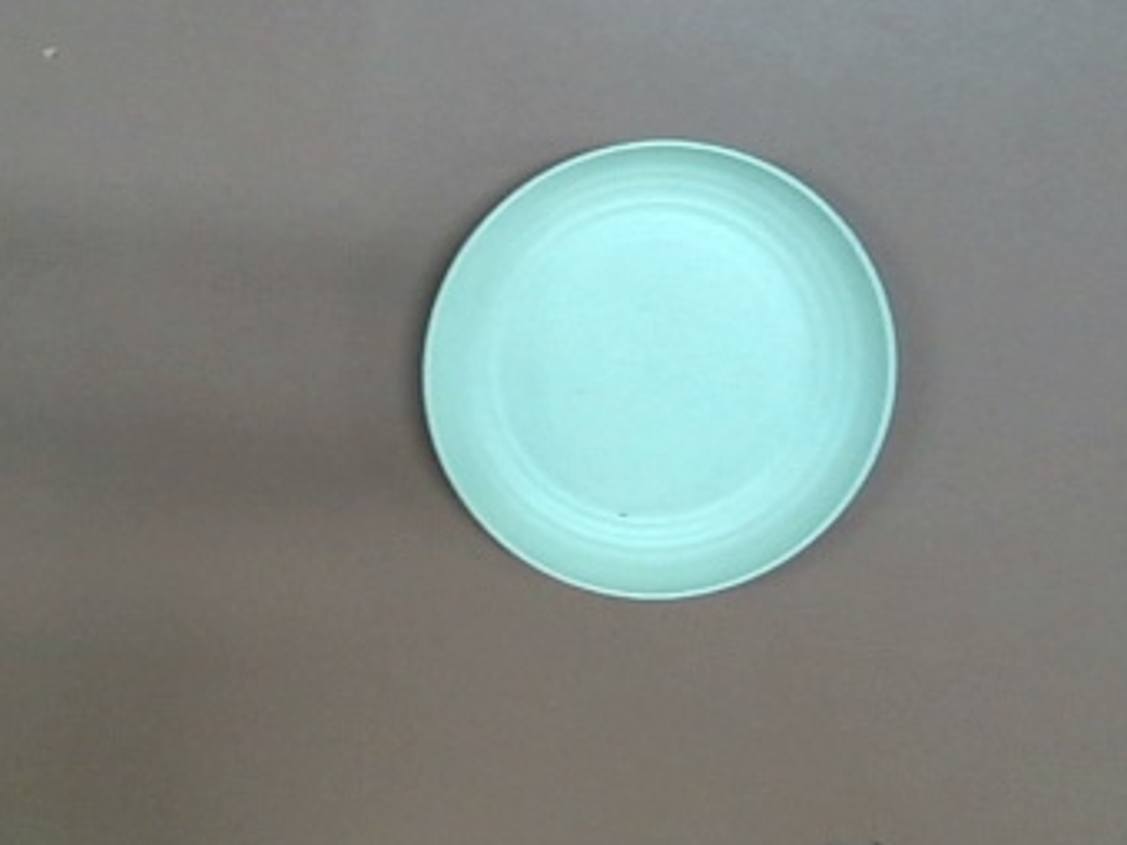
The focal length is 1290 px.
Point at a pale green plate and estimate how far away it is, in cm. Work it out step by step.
Pixel: (661, 366)
Opposite edges: (425, 371), (893, 371)
Apparent span = 893 - 425 = 468 px
Real span ≈ 22.7 cm
Distance = focal length · real span / apparent span = 1290 · 22.7 / 468 = 62.6 cm
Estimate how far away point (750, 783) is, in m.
0.698
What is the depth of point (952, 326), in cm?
63.3
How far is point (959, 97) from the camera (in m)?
0.606
